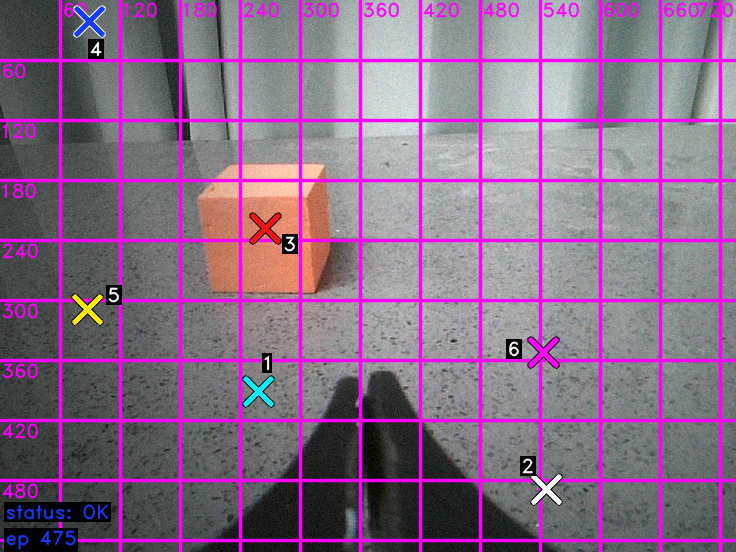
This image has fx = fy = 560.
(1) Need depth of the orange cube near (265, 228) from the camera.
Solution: 0.310 m
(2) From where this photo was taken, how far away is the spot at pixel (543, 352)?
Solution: 0.270 m
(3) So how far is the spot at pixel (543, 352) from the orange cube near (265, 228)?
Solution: 0.158 m
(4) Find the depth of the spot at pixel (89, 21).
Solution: 0.614 m
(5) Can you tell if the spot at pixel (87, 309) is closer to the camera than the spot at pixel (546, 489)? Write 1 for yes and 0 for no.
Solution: 0
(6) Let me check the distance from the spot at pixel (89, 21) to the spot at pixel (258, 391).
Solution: 0.541 m
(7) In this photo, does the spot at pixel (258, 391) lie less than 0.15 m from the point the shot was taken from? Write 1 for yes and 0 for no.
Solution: 0
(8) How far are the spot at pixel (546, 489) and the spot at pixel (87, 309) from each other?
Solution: 0.255 m
